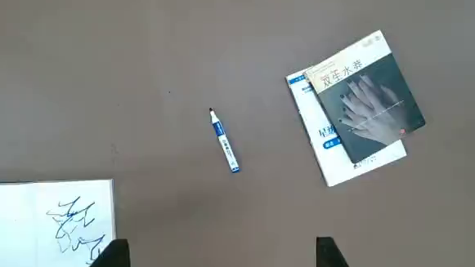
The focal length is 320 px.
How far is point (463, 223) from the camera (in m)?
0.66
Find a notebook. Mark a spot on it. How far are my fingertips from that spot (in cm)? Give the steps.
Where the fingertips would meet: pixel (225, 239), depth ≈ 15.6 cm
Notebook: pixel (360, 86), depth ≈ 61.1 cm
Ahead = object depth - fingertip depth = 61.1 - 15.6 = 45.5 cm
Right of the fingertips ≈ 23.7 cm
Down from the fingertips ≈ -13.6 cm
Distance = √(ahead² + right² + down²) = √(45.5² + 23.7² + (-13.6)²) = 53.1 cm
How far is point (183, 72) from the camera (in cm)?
62.3
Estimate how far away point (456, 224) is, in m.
0.66
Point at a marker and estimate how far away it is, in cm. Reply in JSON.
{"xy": [230, 156], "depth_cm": 62.0}
